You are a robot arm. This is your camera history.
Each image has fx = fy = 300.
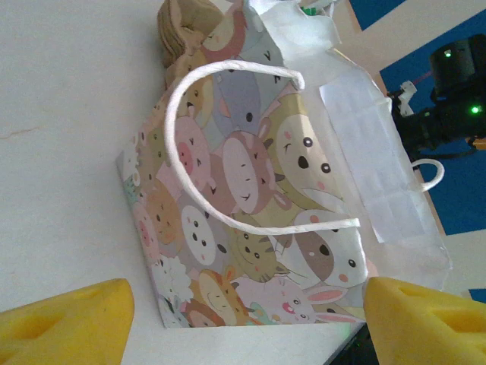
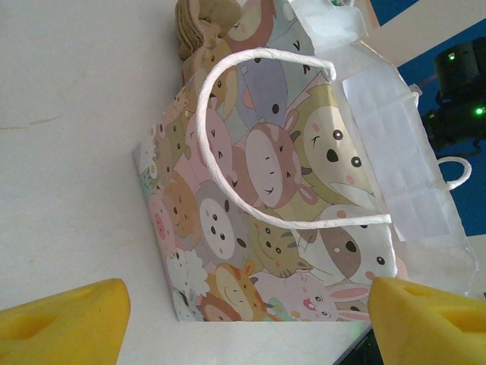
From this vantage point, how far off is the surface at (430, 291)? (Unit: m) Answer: 0.078 m
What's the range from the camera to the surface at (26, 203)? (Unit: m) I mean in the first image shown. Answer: 0.289 m
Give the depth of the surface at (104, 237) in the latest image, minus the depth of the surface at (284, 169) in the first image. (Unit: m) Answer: 0.142 m
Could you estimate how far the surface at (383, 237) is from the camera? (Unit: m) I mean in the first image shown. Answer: 0.266 m
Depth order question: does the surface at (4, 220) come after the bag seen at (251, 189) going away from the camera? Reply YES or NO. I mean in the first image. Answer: YES
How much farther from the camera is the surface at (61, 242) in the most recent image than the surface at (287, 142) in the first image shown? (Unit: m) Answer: 0.121 m
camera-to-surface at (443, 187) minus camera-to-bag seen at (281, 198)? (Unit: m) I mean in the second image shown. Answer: 0.048 m
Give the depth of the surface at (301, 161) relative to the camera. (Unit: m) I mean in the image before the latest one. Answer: 0.162 m
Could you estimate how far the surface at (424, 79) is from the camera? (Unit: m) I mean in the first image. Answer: 0.664 m
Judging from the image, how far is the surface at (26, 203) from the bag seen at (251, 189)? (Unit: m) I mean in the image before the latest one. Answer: 0.239 m
